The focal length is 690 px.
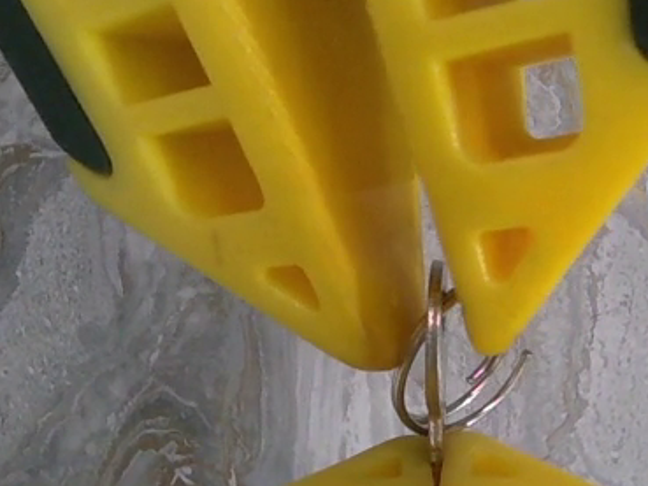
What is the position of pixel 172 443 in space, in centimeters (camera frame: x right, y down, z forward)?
(-6.5, 8.7, 31.5)

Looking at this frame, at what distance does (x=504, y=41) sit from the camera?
0.171ft

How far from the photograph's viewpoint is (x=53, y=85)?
0.07 m

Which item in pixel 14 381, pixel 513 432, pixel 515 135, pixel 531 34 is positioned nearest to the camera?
pixel 531 34

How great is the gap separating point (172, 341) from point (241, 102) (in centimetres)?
27.2

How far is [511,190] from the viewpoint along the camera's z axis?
0.06 metres

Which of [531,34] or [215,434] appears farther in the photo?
[215,434]

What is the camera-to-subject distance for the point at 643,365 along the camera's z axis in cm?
25.8

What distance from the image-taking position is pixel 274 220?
0.07 m

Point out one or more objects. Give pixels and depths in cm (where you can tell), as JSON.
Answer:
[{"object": "small wire ring", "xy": [404, 388]}, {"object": "key", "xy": [434, 462], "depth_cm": 8.1}]

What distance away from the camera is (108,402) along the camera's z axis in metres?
0.33

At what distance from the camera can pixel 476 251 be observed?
64mm

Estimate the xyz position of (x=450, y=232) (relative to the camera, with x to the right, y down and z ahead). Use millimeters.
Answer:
(12, -1, 64)

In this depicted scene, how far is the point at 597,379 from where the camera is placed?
0.26 m

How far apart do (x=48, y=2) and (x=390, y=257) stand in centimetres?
4.4

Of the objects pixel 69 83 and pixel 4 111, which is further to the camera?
pixel 4 111

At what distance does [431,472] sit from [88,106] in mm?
53

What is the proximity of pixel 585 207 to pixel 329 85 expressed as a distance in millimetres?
31
